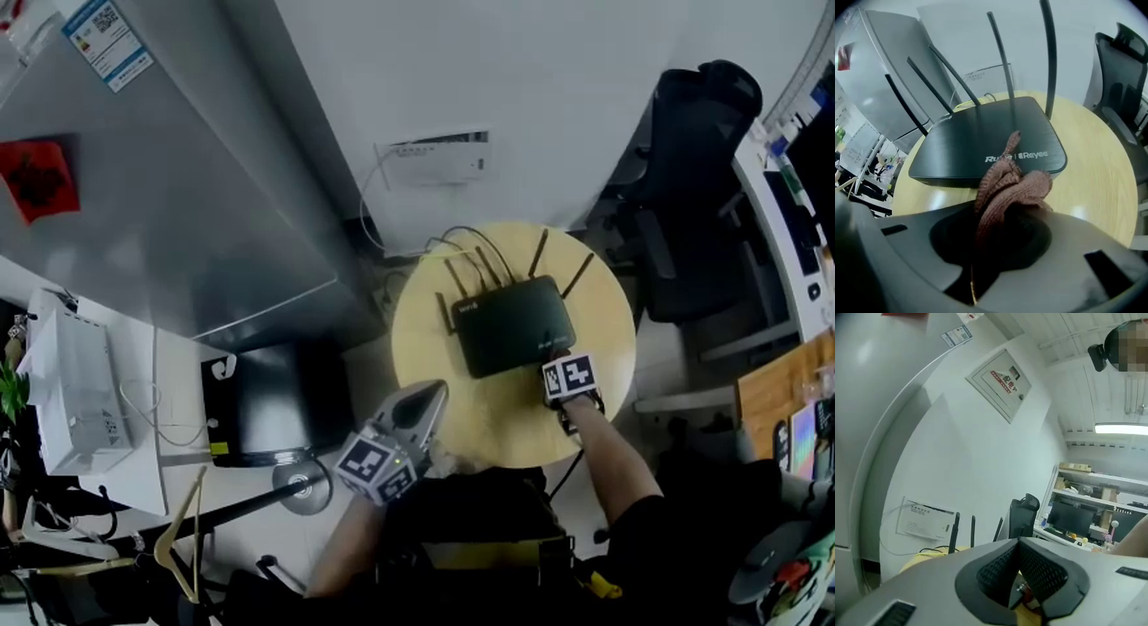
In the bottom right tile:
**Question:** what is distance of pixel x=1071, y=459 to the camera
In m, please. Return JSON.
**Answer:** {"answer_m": 2.24}

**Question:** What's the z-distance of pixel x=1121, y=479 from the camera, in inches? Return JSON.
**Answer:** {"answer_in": 37}

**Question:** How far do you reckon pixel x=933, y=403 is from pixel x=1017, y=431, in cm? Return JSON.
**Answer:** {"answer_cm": 66}

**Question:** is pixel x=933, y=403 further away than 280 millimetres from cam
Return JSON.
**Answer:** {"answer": true}

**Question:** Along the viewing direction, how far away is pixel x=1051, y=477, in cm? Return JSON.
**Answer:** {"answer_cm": 185}

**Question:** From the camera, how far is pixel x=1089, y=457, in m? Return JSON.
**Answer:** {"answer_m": 1.91}

